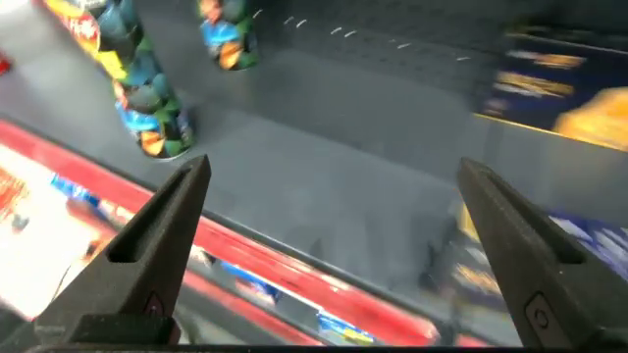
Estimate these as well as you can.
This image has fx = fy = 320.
### Locate the back can and estimate the distance from the camera (inches). If something is missing from the image, reply 'none'.
<228, 35>, 16 inches

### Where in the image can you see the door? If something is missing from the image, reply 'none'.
none

### From the camera's viewpoint, is point <421, 144> closer in than point <276, 310>?
yes

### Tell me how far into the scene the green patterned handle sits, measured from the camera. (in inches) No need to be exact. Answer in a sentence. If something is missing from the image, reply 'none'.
none

